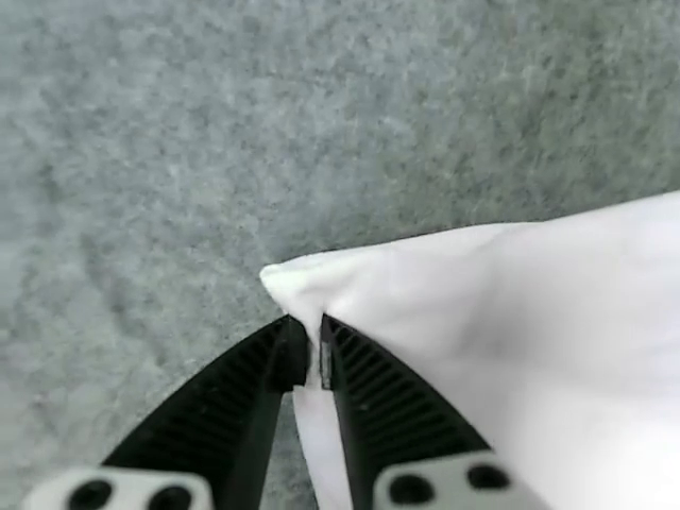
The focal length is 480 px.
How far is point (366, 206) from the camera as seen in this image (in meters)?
0.114

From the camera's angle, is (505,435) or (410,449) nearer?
(410,449)

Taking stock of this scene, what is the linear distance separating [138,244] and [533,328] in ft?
0.320

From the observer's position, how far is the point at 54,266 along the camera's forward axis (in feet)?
0.368

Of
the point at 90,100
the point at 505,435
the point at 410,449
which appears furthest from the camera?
the point at 505,435

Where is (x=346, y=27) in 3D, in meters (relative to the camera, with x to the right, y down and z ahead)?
(0.004, -0.047, 0.103)

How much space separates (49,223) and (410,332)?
0.088 m

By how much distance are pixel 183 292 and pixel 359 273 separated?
0.043m

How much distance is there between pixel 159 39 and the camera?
101 mm

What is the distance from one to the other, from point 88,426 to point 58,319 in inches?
1.19

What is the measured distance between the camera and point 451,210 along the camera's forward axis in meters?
0.115

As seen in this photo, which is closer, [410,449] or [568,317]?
[410,449]

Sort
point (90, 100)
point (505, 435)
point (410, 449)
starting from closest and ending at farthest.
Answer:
point (410, 449)
point (90, 100)
point (505, 435)

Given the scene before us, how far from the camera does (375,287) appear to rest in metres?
0.116

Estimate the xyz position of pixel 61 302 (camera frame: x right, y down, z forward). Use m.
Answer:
(-0.063, 0.013, 0.115)

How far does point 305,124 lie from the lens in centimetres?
10.8

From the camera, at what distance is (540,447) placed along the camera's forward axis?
0.425ft

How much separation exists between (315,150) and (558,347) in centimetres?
7.8

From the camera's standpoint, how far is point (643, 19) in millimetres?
107

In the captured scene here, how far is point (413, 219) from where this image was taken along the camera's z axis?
115 mm

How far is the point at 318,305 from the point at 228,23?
0.065 m

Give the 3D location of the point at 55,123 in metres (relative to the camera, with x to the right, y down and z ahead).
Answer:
(-0.058, -0.027, 0.104)
